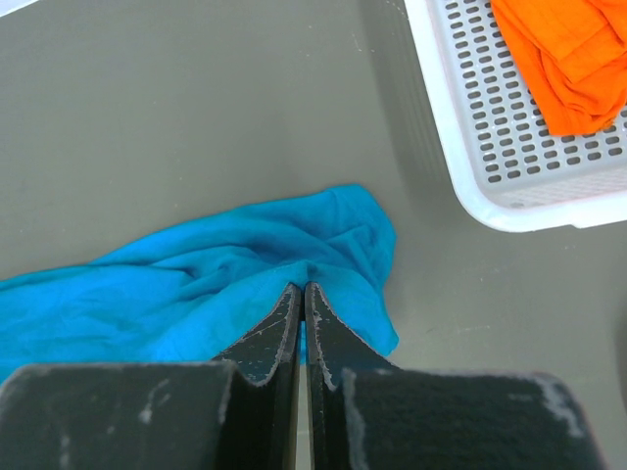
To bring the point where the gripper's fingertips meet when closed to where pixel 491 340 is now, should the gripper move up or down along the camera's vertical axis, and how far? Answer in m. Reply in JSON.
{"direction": "down", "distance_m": 0.067}

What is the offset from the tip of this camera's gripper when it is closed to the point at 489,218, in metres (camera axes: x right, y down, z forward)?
(0.112, -0.032, 0.085)

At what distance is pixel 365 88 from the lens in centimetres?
35.8

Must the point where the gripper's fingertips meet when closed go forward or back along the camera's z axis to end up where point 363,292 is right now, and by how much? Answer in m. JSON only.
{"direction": "forward", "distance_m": 0.098}

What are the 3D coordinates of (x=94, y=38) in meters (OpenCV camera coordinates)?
(-0.240, -0.219, 0.416)

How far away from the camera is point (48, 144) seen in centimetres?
41.9

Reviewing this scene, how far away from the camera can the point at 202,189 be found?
382 mm

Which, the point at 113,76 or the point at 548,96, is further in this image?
the point at 113,76

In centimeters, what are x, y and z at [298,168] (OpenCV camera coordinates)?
(-1.4, -6.6, 36.5)

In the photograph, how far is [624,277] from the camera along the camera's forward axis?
31.0cm

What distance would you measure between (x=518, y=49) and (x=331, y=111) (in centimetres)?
16.6

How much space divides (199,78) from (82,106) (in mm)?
139

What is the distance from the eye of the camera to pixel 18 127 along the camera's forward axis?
1.405 ft

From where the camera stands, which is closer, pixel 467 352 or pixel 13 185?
pixel 467 352

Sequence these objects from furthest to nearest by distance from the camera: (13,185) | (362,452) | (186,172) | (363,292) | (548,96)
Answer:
(13,185)
(186,172)
(548,96)
(363,292)
(362,452)

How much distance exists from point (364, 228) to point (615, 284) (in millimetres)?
210

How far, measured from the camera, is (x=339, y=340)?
0.09 meters

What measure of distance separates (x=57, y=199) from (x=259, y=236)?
24.1 cm

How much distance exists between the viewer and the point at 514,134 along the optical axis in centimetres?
32.6

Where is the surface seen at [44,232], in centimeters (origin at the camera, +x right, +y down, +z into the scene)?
(-29.3, -0.6, 41.4)

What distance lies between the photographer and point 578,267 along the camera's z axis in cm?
31.7

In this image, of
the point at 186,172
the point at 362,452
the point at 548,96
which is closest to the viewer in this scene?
the point at 362,452

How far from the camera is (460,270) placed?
13.12 inches

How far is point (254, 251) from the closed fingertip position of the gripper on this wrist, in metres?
0.21

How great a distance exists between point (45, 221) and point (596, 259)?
537 millimetres

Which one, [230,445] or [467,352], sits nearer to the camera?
[230,445]

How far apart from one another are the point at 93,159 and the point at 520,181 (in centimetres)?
42.1
